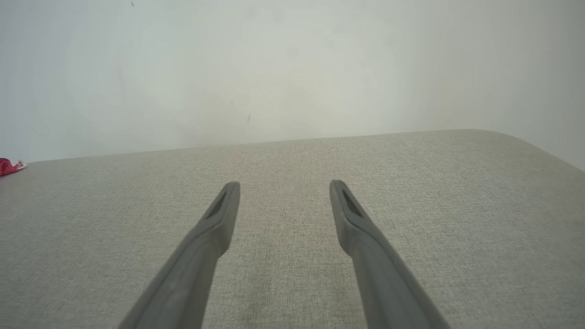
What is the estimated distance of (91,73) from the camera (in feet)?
1.600

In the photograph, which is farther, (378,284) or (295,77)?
(295,77)

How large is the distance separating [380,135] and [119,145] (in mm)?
647

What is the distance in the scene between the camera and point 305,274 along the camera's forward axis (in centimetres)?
16.0

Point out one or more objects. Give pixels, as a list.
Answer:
- garment [9, 166]

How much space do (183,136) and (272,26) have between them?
0.334 m

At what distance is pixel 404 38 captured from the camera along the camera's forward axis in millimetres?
443

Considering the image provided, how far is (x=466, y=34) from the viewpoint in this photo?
1.424 ft

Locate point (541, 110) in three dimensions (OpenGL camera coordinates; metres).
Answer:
(0.589, 0.172, -0.506)

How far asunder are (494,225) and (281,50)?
46.1cm

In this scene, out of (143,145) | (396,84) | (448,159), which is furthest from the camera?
(143,145)

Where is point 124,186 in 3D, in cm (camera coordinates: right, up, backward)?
(-21.5, -0.5, -27.6)

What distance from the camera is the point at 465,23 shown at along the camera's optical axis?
42.4cm

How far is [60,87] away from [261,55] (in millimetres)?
496

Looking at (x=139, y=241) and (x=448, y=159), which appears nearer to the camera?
(x=139, y=241)

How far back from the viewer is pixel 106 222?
0.219 m

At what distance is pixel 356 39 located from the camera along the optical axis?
1.467 ft

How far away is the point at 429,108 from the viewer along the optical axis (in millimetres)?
515
